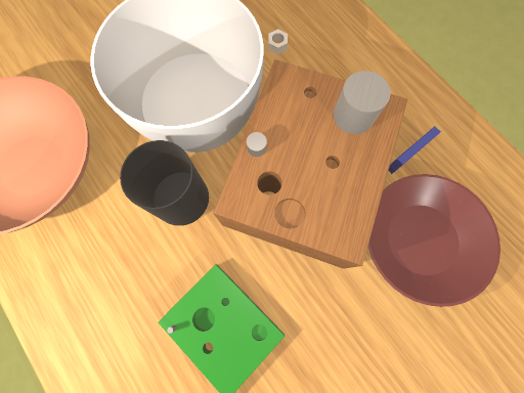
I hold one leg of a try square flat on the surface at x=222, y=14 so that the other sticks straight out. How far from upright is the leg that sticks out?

85°

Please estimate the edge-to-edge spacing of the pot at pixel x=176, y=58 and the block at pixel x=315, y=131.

0.5 cm

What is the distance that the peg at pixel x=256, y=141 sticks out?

1.5 cm

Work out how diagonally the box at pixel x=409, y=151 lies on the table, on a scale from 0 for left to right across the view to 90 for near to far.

40°

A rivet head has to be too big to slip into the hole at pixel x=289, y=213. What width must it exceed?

2.9 cm

